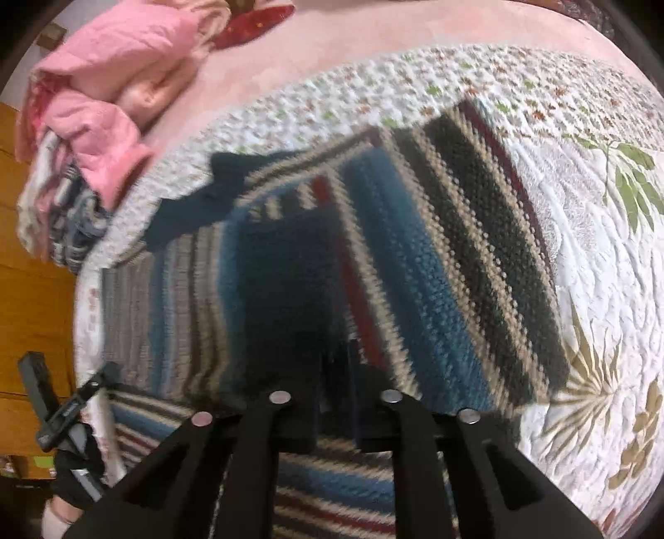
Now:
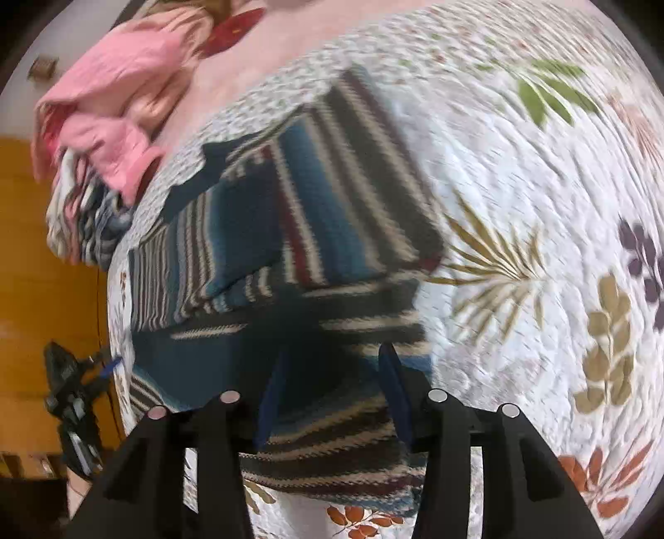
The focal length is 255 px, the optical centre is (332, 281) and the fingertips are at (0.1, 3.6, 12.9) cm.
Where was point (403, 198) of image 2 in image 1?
[547, 323]
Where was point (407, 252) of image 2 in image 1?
[541, 389]
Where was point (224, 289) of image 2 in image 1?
[246, 392]
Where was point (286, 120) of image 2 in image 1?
[346, 146]
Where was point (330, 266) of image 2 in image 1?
[431, 392]
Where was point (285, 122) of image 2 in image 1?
[344, 147]
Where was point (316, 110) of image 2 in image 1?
[413, 146]
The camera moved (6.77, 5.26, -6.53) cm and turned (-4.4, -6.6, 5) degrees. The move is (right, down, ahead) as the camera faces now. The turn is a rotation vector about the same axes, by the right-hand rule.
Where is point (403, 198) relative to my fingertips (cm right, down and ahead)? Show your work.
Match in image 1: (547, 323)
Lens distortion: too large to triangulate
Estimated depth ~ 13.9 cm
Right of the camera ~ 4.2 cm
Down from the camera ~ -4.8 cm
Offset = (right, down, depth) - fingertips = (4.2, -4.8, 13.9) - (0.1, 3.6, 12.9) = (4.1, -8.4, 1.0) cm
Between the fingers? no
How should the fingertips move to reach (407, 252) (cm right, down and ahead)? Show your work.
Match in image 1: (541, 389)
Lens distortion: too large to triangulate
Estimated depth ~ 13.6 cm
Right of the camera ~ 4.2 cm
Down from the camera ~ -1.6 cm
Offset = (right, down, depth) - fingertips = (4.2, -1.6, 13.6) - (0.1, 3.6, 12.9) = (4.1, -5.2, 0.7) cm
Between the fingers? no
